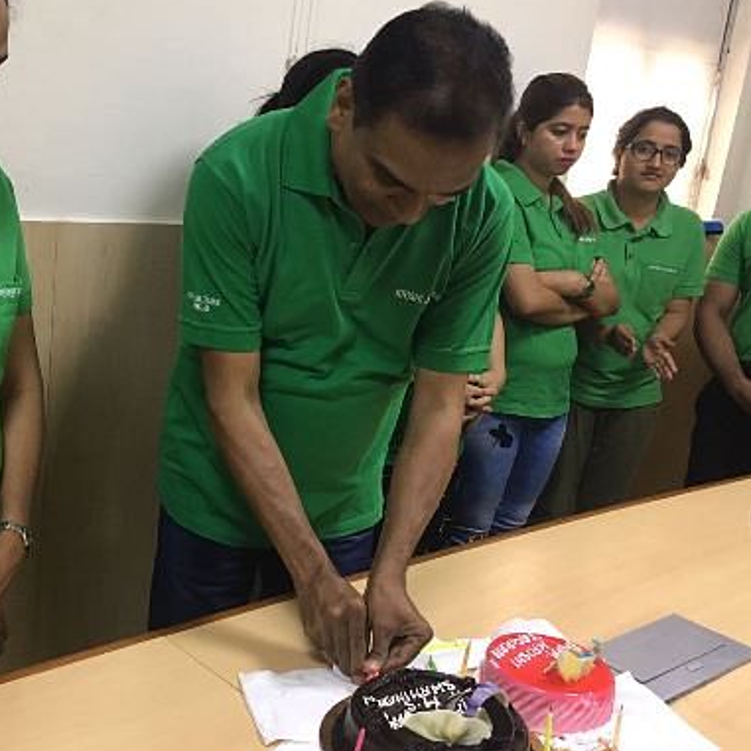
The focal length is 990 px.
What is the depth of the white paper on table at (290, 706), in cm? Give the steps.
Edges: (242, 694), (356, 686)
Real size: about 13.5 cm
Apparent size = sqrt((356 - 242)^2 + (694 - 686)^2) = 114 px
Distance = focal length * real size / apparent size = 990 * 13.5 / 114 = 117.2 cm
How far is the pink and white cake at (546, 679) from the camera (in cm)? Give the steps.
Edges: (481, 680), (615, 681)
Real size: about 16.0 cm
Apparent size = sqrt((615 - 481)^2 + (681 - 680)^2) = 134 px
Distance = focal length * real size / apparent size = 990 * 16.0 / 134 = 118.2 cm
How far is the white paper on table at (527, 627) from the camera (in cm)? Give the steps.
Edges: (491, 633), (565, 634)
Real size: about 10.3 cm
Apparent size = sqrt((565 - 491)^2 + (634 - 633)^2) = 74 px
Distance = focal length * real size / apparent size = 990 * 10.3 / 74 = 137.8 cm
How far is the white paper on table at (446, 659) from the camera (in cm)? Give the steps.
Edges: (417, 656), (484, 656)
Real size: about 8.8 cm
Apparent size = 484 - 417 = 67 px
Distance = focal length * real size / apparent size = 990 * 8.8 / 67 = 130.0 cm
